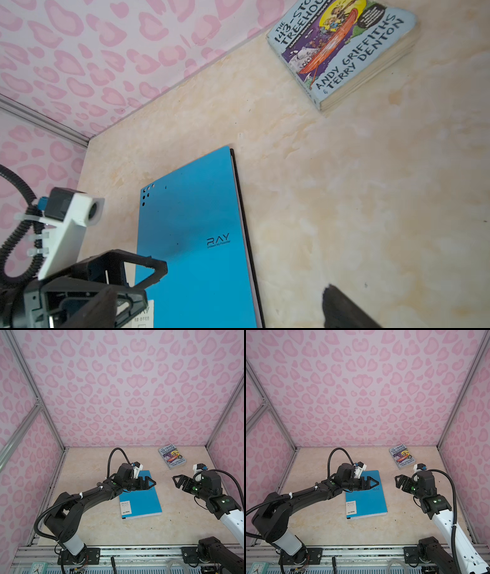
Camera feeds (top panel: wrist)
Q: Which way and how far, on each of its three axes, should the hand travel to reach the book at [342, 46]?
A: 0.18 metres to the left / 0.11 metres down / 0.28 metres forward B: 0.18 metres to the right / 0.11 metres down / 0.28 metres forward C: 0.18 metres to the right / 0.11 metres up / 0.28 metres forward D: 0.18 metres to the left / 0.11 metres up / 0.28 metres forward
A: C
